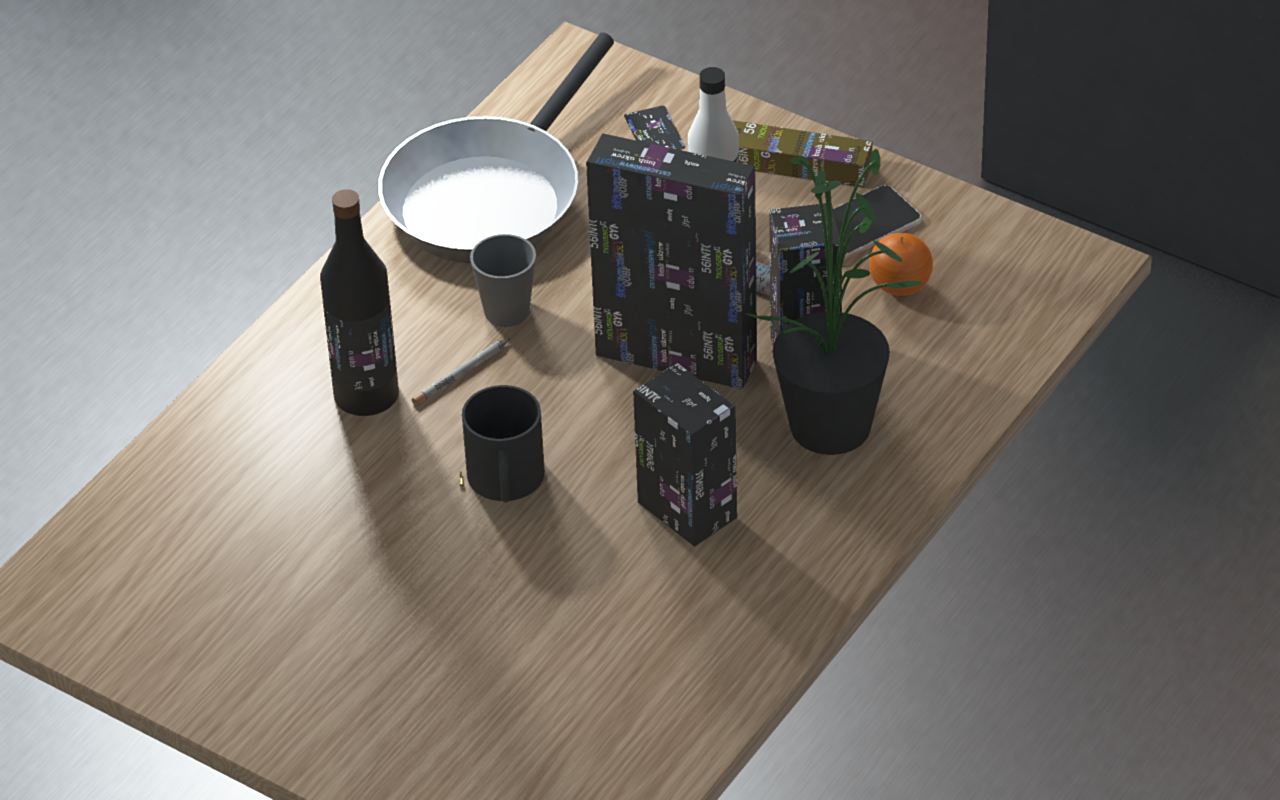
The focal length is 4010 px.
how far between the pan at pixel 485,175 and the card at pixel 654,127
Answer in m.
Approximately 0.22 m
Determine whether pixel 272,297 is positioned farther from the camera than the cup at pixel 504,277. True or false?
True
Checking: how far is the cup at pixel 504,277 from pixel 507,135, in m?
Approximately 0.33 m
depth of the card at pixel 654,127
Answer in m.
Approximately 4.95 m
